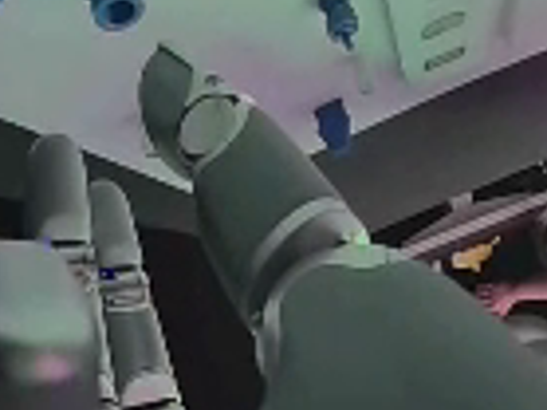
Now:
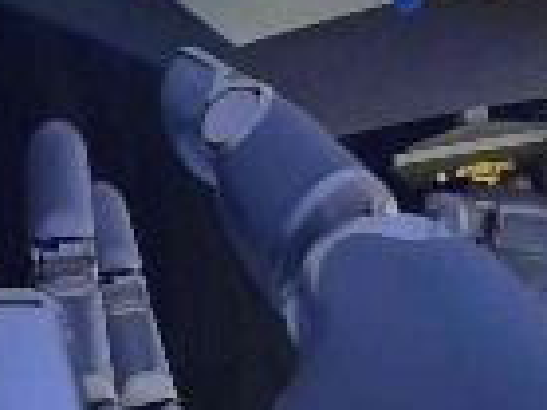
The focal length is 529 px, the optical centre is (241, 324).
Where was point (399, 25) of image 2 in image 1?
[342, 164]
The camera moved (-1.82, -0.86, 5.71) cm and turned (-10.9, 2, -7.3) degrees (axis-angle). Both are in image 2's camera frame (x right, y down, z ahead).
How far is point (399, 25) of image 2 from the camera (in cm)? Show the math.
In image 1: (342, 164)
Lens distortion: too large to triangulate
Estimated depth ≈ 34.3 cm
